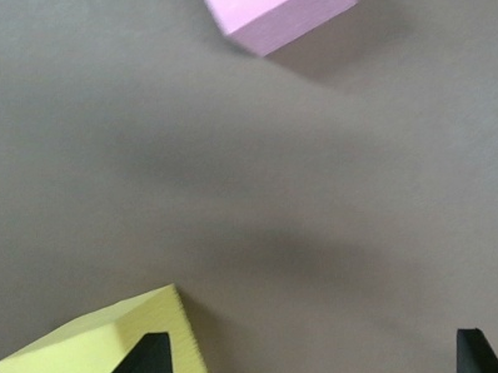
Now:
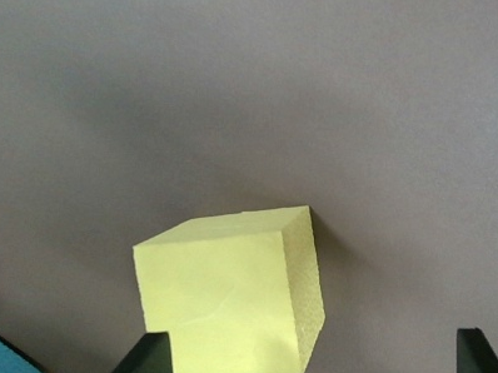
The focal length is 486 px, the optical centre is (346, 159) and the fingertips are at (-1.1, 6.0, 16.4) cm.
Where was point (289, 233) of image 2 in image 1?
[131, 319]
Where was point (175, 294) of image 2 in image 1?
out of view
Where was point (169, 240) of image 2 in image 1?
[26, 351]
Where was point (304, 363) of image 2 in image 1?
out of view
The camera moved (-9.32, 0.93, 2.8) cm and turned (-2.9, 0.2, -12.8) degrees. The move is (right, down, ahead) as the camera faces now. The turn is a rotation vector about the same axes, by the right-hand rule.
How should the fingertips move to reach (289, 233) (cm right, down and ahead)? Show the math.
Same point in image 1: (131, 319)
Lens distortion: small
Without the rotation = (131, 319) rotated by (2.9, -0.2, 12.8) degrees = (105, 242)
Shift in x = 105 − 289 = -184 px
Pixels from centre = 105 − 346 = -241 px
Depth = (focal length × move right − pixels from centre × move ahead) ÷ shift = (486 × (-9.32) − (-241) × 2.8) ÷ (-184) = (-4529.52 − (-674.8)) ÷ (-184) = -3854.72 ÷ (-184) = 20.9 cm
Right of the camera = (x − centre x) × depth ÷ focal length = (289 − 346) × 20.9 ÷ 486 = -2.5 cm
Down from the camera = (y − centre y) × depth ÷ focal length = (233 − 159) × 20.9 ÷ 486 = 3.2 cm
From the fingertips = (right, down, depth) − fingertips = (-2.5, 3.2, 20.9) − (-1.1, 6.0, 16.4) = (-1.4, -2.8, 4.5) cm
Between the fingers? no
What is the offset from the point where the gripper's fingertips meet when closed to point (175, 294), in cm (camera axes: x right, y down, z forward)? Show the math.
Same point in image 1: out of view, so can't triangulate
Estimated depth ≈ 19.7 cm
Right of the camera = (x − centre x) × depth ÷ focal length = (175 − 346) × 19.7 ÷ 486 = -6.9 cm
Down from the camera = (y − centre y) × depth ÷ focal length = (294 − 159) × 19.7 ÷ 486 = 5.5 cm
From the fingertips = (right, down, depth) − fingertips = (-6.9, 5.5, 19.7) − (-1.1, 6.0, 16.4) = (-5.8, -0.5, 3.3) cm
Between the fingers? no
